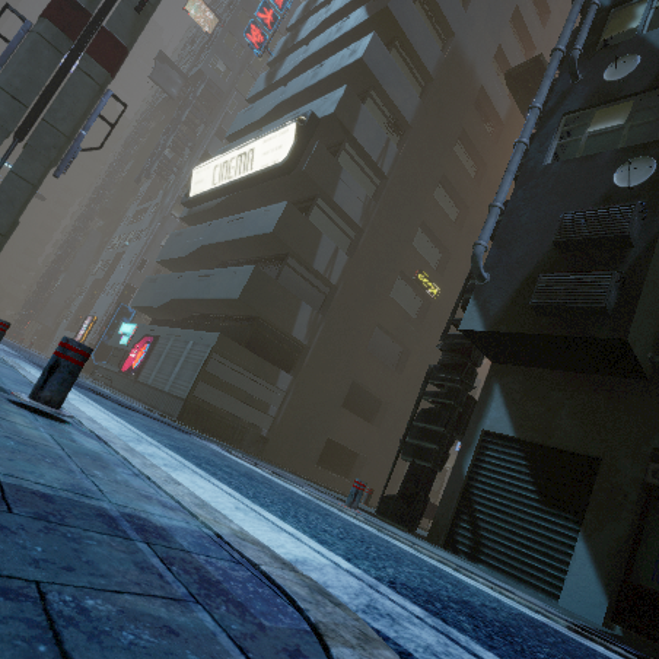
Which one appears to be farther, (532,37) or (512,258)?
(532,37)

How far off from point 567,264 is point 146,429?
7491mm

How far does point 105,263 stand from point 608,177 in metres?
50.0

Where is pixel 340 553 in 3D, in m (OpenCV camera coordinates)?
(0.08, 1.54, 3.06)

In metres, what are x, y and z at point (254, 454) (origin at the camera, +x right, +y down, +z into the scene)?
(-2.89, 4.90, 17.74)

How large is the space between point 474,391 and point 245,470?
23.7m

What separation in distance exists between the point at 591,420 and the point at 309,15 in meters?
31.7

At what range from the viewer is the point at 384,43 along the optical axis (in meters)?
23.7

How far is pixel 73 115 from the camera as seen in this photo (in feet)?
49.6

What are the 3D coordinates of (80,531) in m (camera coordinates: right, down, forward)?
(-0.75, 0.61, 1.37)

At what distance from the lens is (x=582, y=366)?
27.5ft

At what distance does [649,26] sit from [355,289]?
13.5 m

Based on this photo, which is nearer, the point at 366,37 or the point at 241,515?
the point at 241,515

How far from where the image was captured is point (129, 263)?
42775 mm

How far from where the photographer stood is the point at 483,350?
9664 millimetres

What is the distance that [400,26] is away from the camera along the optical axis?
74.6 ft

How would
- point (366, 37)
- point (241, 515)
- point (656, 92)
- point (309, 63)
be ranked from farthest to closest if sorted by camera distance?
point (309, 63), point (366, 37), point (656, 92), point (241, 515)

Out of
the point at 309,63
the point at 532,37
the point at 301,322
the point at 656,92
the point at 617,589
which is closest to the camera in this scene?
the point at 617,589

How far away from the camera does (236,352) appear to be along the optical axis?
17909 mm

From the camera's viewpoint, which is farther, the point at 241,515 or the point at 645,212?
the point at 645,212

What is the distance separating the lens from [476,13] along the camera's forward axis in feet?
86.1

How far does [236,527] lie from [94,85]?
55.9ft

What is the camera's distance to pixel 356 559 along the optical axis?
3107mm
